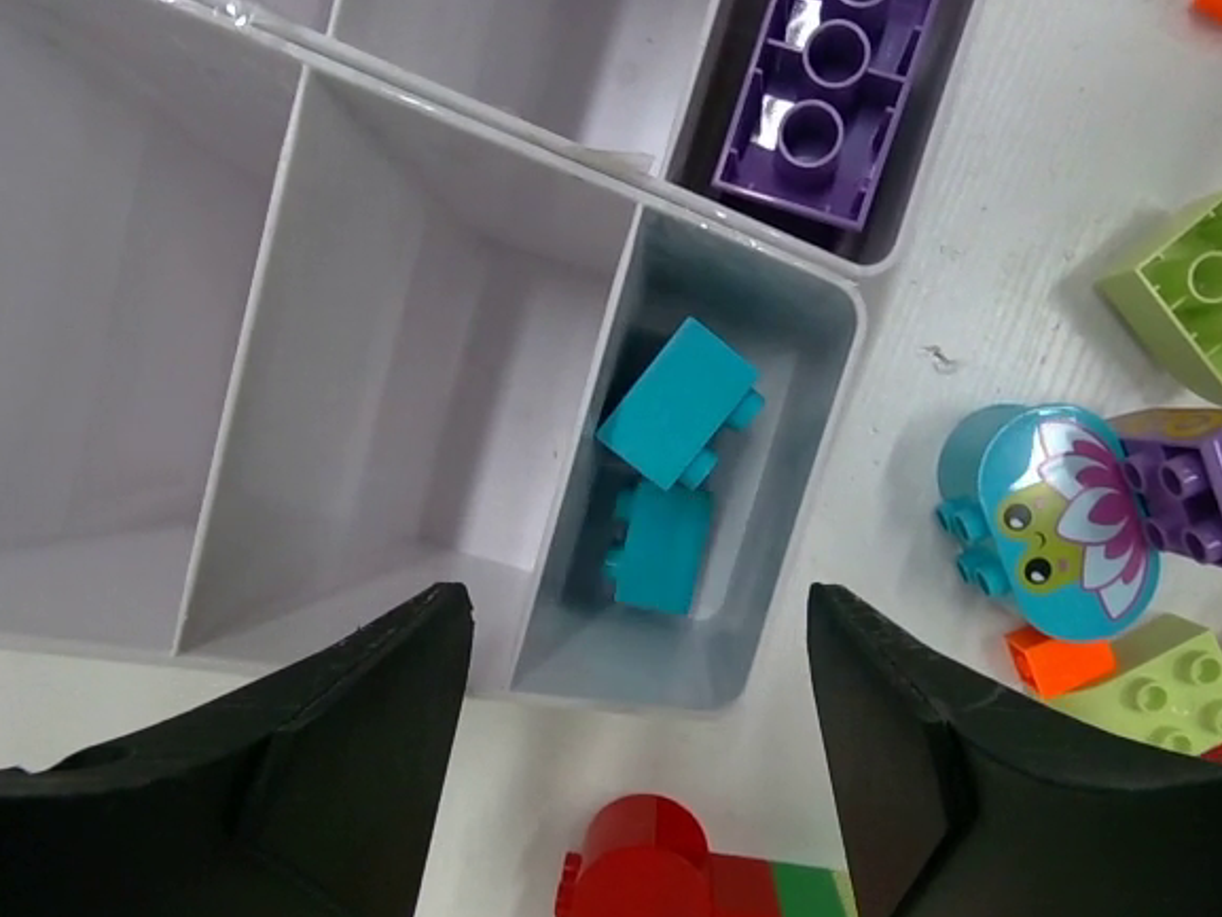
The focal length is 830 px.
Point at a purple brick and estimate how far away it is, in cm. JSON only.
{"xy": [831, 75], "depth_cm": 16.8}
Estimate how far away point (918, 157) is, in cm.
16.2
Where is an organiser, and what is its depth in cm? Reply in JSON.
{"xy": [312, 329], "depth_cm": 14.3}
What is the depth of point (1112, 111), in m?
0.227
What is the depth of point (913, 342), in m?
0.235
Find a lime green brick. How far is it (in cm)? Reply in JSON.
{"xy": [1212, 297], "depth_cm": 21.3}
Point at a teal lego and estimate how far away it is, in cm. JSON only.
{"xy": [693, 392], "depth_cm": 17.0}
